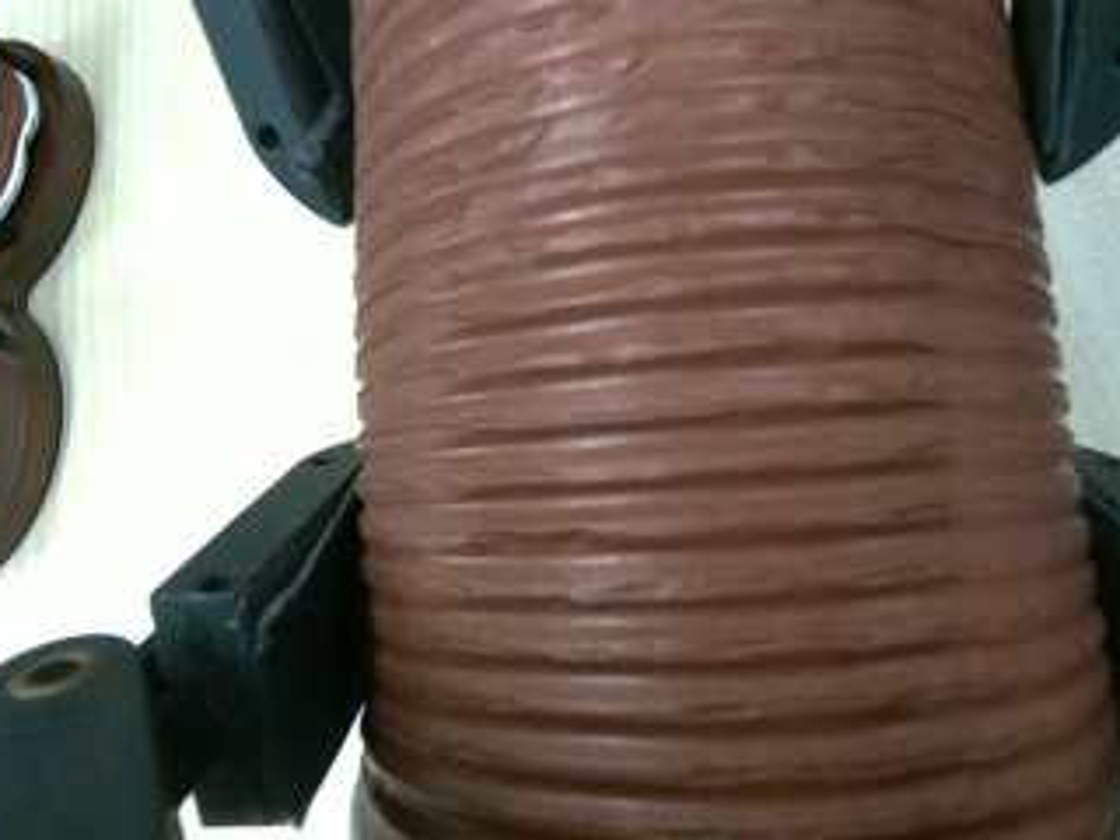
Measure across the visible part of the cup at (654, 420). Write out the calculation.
Physical size ≈ 6.3 cm
Endpoints: (365, 423), (1061, 417)
Size in pixels = √((1061 - 365)² + (423 - 417)²) = 696 px
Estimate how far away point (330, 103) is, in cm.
9.7
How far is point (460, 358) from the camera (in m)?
0.062
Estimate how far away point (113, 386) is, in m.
0.249
